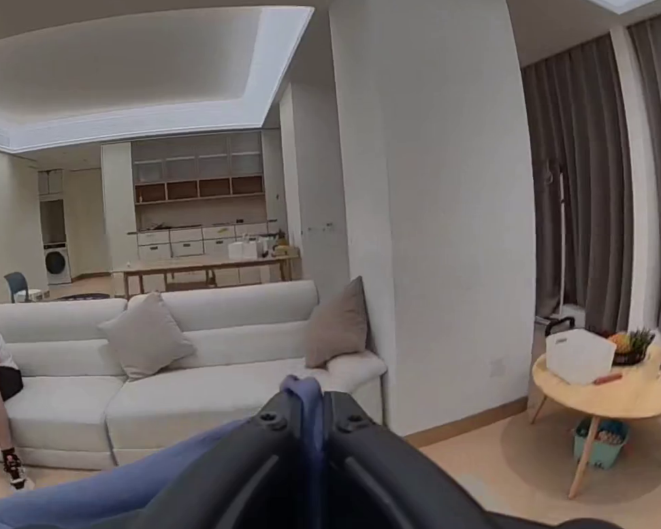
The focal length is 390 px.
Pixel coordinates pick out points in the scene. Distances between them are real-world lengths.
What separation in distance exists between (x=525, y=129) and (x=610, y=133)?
1350 mm

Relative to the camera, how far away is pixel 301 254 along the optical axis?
11.877ft

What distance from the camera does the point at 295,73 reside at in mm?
3109

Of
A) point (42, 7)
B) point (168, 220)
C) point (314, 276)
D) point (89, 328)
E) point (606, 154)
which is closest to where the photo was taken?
point (42, 7)

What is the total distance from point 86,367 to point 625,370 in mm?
2781

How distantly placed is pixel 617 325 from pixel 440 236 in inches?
82.36

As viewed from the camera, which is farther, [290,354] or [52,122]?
[52,122]

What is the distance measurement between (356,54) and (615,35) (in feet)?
6.79

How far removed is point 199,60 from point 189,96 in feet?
3.61

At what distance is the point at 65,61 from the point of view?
99.01 inches

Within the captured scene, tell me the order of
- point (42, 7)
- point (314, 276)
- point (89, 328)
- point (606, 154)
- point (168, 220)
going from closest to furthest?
point (42, 7) → point (89, 328) → point (606, 154) → point (314, 276) → point (168, 220)

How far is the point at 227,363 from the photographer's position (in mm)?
2079

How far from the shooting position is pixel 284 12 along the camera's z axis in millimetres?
2218

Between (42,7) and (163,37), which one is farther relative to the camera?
(163,37)

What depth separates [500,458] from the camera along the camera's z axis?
1.60m

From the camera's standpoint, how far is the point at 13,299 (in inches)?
112.07

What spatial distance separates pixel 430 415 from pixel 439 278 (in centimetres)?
67.8

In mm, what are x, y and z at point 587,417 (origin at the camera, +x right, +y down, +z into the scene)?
(1235, 751, 1521)

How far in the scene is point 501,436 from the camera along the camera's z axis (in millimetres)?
1767

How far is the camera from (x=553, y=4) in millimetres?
1775

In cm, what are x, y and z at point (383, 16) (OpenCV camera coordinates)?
(24.4, -106.3, 144.1)

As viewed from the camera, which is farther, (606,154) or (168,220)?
(168,220)

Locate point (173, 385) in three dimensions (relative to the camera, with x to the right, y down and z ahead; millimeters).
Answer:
(-795, 633, 1826)
